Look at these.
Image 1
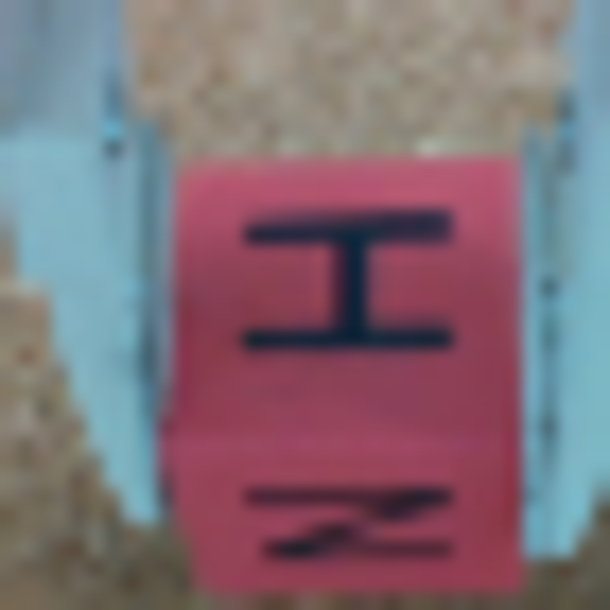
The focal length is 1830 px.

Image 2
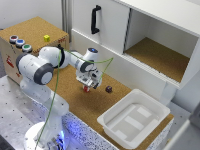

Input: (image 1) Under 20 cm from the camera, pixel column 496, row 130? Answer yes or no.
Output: no
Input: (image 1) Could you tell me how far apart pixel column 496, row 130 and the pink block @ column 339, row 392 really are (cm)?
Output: about 8.4 cm
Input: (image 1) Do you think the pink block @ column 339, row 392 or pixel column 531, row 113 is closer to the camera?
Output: the pink block @ column 339, row 392
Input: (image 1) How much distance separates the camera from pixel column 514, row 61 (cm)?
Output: about 25.8 cm
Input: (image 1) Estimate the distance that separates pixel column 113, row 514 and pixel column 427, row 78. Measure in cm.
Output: about 7.6 cm
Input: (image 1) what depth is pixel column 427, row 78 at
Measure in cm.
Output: about 25.8 cm
